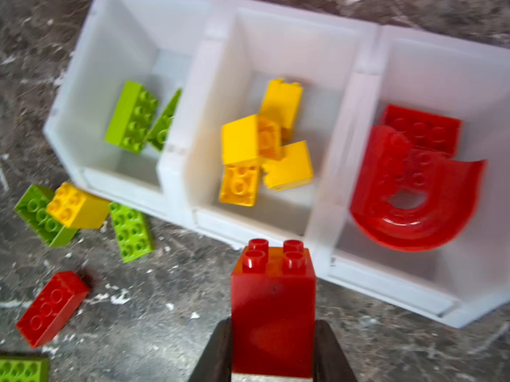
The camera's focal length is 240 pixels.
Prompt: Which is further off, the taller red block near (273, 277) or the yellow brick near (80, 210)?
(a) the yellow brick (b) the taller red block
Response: a

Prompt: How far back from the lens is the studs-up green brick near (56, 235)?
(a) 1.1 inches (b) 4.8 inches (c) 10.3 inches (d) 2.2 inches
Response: c

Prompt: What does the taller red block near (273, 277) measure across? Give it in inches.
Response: 1.2 inches

